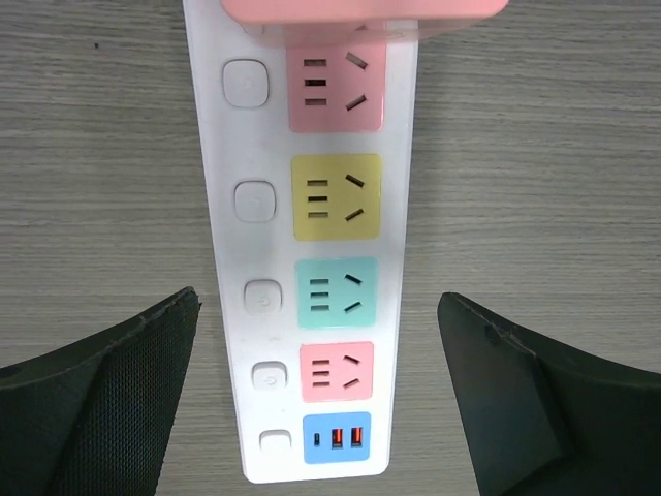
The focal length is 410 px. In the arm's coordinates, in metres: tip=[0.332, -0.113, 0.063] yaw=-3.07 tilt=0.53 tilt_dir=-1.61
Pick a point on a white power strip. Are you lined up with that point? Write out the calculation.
White power strip: pixel (313, 402)
Spot straight below the gripper: (319, 276)
Error right in the picture: about -0.003 m
Error up in the picture: about -0.068 m
Picture right, in the arm's axes = (cos(yaw), sin(yaw)) = (cos(-3.07), sin(-3.07)) = (-0.997, -0.072)
Picture up, in the arm's axes = (-sin(yaw), cos(yaw)) = (0.072, -0.997)
Move = error right * picture right + error up * picture up = -0.003 * (-0.997, -0.072) + (-0.068) * (0.072, -0.997) = (-0.002, 0.068) m
Goal = tip + move = (0.332, -0.113) + (-0.002, 0.068) = (0.330, -0.045) m
Length of the move = sqrt((-0.002)^2 + 0.068^2) = 0.068 m
Lined up (within 0.02 m)? 0.068 >= 0.02, so no
